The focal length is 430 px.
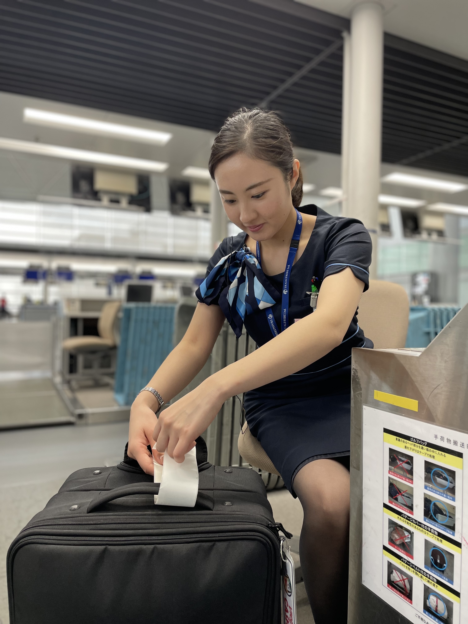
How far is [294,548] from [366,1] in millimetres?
3427

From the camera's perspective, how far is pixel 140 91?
446 cm

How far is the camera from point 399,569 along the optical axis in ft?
1.97

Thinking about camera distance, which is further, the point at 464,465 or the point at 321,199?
the point at 321,199

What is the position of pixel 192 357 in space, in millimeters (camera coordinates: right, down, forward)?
(-99, 109, 1023)

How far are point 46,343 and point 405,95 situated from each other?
4.92 metres

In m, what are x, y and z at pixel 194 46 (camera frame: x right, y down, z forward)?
(-0.34, -2.27, 3.67)

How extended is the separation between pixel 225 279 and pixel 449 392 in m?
0.62

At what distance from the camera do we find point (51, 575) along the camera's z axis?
65cm

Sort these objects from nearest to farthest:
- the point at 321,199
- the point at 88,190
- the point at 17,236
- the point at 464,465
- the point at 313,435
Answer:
the point at 464,465, the point at 313,435, the point at 88,190, the point at 321,199, the point at 17,236

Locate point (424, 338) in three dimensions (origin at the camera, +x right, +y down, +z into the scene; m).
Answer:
(1.18, 0.16, 2.66)

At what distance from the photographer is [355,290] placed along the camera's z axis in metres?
0.80

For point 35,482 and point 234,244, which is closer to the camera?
point 234,244

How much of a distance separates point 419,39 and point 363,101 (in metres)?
1.09

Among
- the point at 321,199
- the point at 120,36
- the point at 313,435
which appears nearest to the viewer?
the point at 313,435

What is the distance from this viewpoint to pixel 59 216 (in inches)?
564

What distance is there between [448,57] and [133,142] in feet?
12.3

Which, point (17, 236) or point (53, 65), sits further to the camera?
point (17, 236)

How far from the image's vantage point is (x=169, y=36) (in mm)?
3555

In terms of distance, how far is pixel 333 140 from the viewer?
5.73m

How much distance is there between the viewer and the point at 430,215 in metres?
8.74

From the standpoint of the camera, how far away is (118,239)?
48.5 ft

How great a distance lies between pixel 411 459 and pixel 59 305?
6570 mm
